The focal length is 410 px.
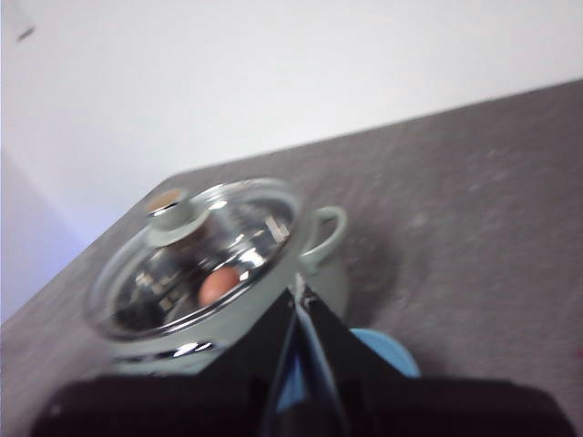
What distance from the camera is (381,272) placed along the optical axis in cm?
48.2

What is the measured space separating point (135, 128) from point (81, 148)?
9.46 inches

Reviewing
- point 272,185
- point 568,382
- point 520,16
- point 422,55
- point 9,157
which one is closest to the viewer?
point 568,382

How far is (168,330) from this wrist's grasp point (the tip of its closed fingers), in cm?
22.4

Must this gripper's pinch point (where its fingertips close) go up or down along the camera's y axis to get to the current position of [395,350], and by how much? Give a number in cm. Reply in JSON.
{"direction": "down", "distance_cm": 7.8}

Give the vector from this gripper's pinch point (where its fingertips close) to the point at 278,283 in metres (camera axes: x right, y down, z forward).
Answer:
(-0.017, 0.030, 0.209)

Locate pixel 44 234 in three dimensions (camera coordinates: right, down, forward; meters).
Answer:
(-0.805, 0.055, 1.304)

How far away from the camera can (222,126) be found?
100.3 centimetres

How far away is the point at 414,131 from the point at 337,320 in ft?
2.316

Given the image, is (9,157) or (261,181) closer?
(261,181)

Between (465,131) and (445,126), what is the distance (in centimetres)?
5.3

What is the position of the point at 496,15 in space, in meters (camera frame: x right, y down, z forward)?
(0.314, -0.321, 0.654)

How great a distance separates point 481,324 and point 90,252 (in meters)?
0.826

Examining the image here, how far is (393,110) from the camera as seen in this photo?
825mm

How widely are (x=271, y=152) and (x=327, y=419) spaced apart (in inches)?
36.64

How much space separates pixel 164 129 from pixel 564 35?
0.877 m

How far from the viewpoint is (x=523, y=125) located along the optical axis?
24.37 inches

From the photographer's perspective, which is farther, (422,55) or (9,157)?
(9,157)

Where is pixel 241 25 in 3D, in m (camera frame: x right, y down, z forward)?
(-0.114, -0.383, 0.820)

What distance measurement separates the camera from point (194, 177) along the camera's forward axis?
1.059 m

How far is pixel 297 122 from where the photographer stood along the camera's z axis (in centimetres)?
92.2

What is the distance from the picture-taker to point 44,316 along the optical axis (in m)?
0.739

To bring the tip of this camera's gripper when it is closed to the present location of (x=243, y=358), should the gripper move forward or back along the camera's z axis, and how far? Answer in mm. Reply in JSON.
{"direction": "back", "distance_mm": 48}

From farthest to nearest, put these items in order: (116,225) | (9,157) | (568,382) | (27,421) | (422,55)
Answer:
1. (9,157)
2. (116,225)
3. (422,55)
4. (27,421)
5. (568,382)

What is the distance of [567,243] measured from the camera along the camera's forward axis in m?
0.406

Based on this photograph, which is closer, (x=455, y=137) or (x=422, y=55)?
(x=455, y=137)

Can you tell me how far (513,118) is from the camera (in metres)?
0.647
